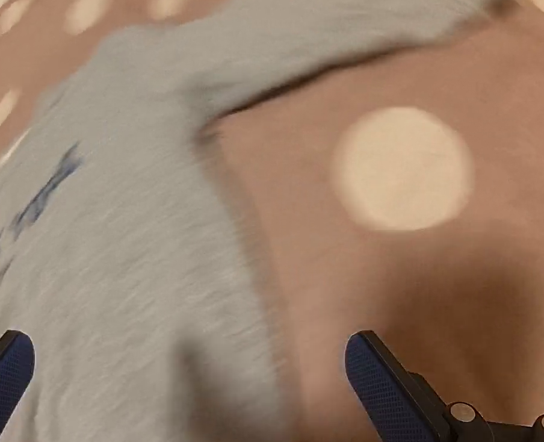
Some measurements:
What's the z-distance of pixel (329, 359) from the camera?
I'd say 14.4 centimeters.
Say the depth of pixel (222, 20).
Close to 26.0 centimeters.
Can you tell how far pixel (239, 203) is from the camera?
Close to 19.2 centimeters.
